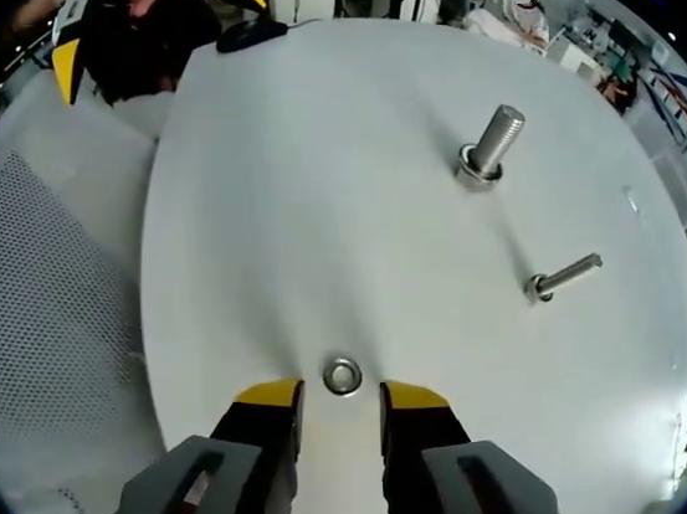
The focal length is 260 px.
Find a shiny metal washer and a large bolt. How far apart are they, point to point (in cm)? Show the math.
Shiny metal washer: at (344, 376), depth ≈ 12.3 cm
Large bolt: at (493, 139), depth ≈ 12.3 cm
Offset in the image plane ≈ 16.1 cm
Depth offset = 12.3 − 12.3 = 0.0 cm
Distance = √(offset in the image plane² + depth offset²) = √(16.1² + 0.0²) = 16.1 cm
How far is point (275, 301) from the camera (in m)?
0.14
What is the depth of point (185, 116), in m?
0.20
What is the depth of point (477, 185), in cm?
15.6
